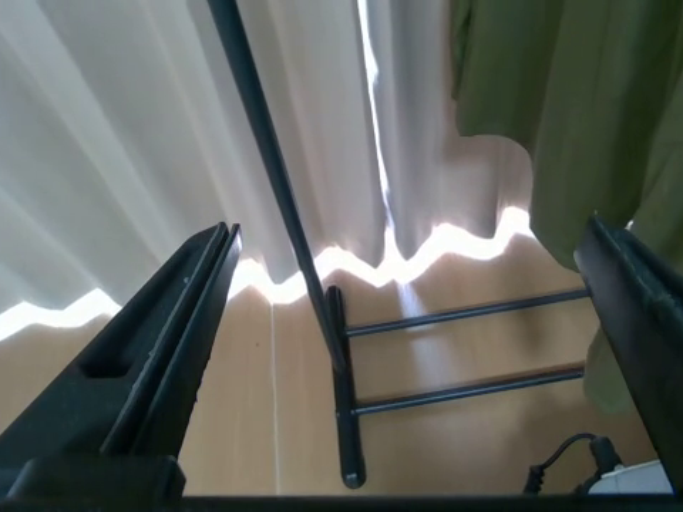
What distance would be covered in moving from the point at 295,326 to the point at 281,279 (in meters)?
0.116

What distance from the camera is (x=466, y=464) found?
768 millimetres

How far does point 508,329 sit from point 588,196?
0.489 metres

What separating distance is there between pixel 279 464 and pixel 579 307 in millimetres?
645

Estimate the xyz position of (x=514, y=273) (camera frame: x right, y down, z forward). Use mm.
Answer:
(369, 37, 977)

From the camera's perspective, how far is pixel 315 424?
856mm

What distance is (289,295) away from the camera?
1.046 m

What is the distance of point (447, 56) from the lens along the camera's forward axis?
68.3 centimetres

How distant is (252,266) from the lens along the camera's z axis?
3.498 feet

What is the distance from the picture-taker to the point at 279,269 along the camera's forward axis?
1.026 metres

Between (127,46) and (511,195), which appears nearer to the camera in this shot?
(127,46)

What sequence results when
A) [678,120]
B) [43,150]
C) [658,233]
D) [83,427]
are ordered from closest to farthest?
[83,427]
[678,120]
[658,233]
[43,150]

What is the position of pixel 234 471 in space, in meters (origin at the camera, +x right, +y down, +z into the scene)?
(-0.189, 0.379, 0.833)

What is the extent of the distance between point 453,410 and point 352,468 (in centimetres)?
20.5

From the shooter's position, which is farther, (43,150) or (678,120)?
(43,150)

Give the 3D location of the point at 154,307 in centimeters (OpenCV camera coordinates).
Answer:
(-4.9, 1.3, 12.5)

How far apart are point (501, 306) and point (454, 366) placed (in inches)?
6.46

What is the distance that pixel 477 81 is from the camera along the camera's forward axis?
57.8cm

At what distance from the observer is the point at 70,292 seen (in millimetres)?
1050

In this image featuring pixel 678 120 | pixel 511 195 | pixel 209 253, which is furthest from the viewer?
pixel 511 195

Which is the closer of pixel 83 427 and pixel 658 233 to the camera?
pixel 83 427

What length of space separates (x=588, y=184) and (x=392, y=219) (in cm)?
50.9

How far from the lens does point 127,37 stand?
0.651 metres
